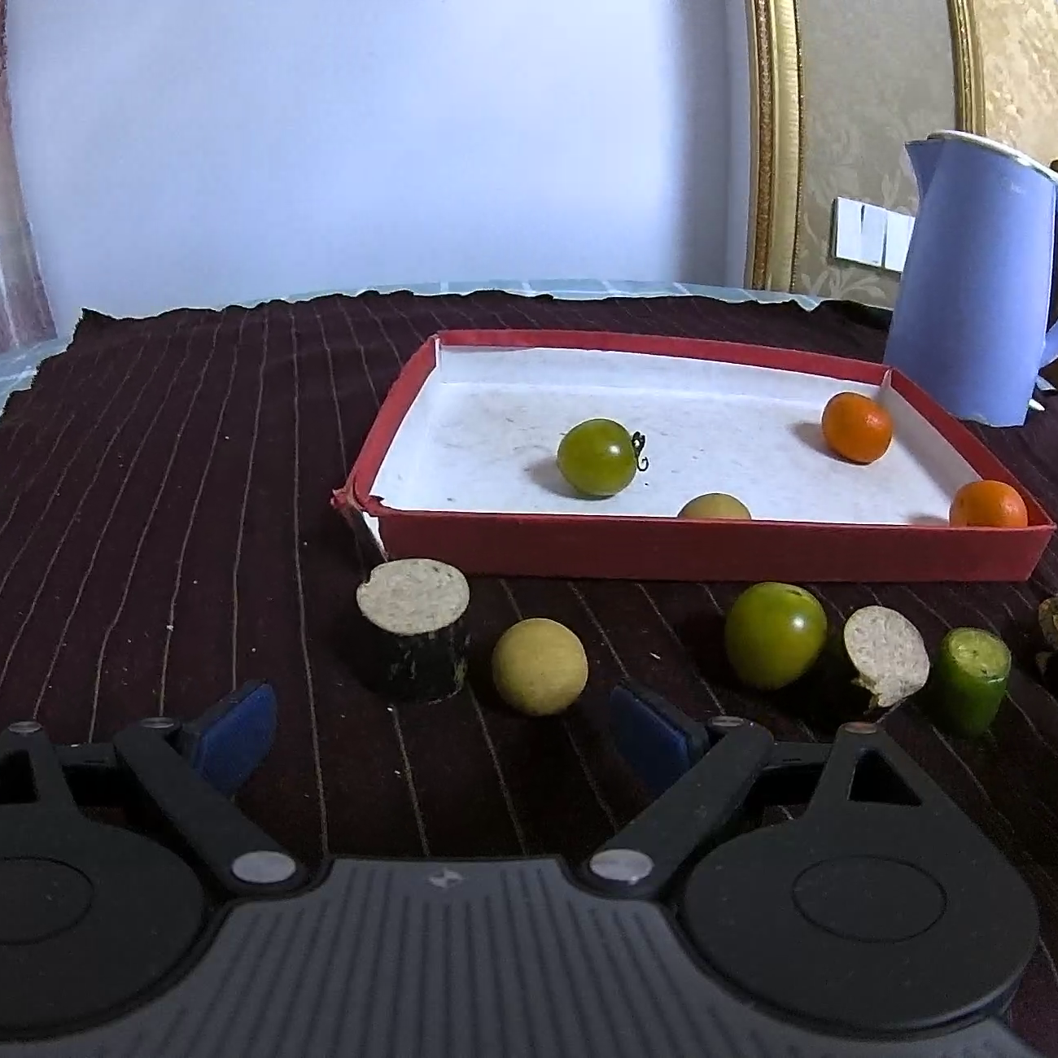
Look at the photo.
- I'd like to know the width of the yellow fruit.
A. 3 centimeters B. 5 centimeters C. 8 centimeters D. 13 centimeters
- A
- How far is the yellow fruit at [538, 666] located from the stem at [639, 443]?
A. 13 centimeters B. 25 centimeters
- A
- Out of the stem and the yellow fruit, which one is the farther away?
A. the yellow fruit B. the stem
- B
